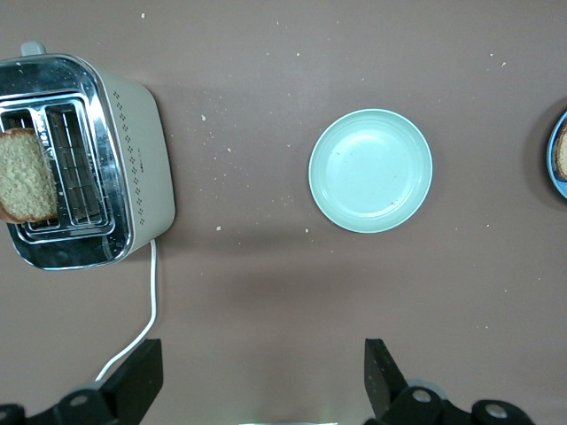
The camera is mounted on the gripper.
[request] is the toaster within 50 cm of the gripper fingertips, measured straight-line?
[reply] Yes.
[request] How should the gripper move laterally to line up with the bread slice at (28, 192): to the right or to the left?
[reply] left
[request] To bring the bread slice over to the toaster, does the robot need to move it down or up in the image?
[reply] up
